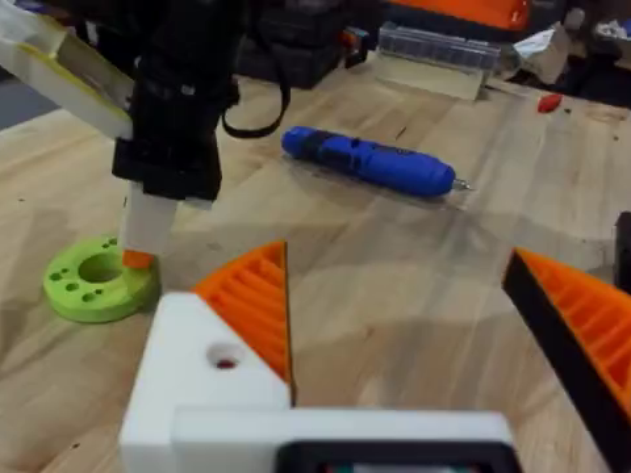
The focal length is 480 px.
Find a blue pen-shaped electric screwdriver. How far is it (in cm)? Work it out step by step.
Position in the image: (402, 170)
Edges: (283, 143), (471, 186)
Size in the image = √((471 - 283)² + (186 - 143)²) = 193 px
Physical size ≈ 23.1 cm
Depth = focal length · physical size / size in the image = 480 · 23.1 / 193 = 57.5 cm
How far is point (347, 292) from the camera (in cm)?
41.4
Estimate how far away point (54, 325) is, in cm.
36.4
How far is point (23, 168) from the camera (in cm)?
53.8
